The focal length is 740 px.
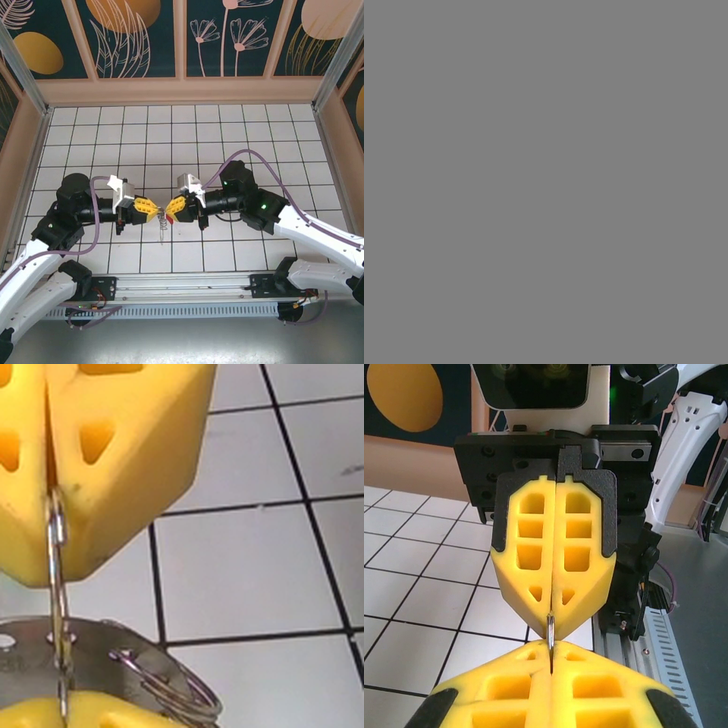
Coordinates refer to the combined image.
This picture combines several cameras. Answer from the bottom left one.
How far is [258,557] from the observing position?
0.466 meters

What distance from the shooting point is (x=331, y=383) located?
0.578 metres

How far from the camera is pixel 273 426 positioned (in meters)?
0.548

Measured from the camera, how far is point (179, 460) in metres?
0.112

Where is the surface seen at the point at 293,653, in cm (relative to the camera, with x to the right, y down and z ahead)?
(5.8, 5.6, 42.2)

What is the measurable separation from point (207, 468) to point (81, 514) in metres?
0.431

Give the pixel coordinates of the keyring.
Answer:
(57, 557)

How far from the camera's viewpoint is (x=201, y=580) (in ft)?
1.498

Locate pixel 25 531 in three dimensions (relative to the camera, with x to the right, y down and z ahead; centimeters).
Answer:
(-2.0, -0.2, 9.4)

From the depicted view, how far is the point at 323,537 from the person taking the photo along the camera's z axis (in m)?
0.475

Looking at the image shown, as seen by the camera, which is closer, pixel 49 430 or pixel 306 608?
pixel 49 430

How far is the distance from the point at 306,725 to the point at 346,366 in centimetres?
30.8

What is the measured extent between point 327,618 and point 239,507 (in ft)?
0.319

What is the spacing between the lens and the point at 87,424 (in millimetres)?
97

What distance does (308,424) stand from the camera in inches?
21.55

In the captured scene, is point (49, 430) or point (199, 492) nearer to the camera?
point (49, 430)

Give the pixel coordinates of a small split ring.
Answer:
(177, 683)

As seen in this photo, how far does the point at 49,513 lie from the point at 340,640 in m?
0.352
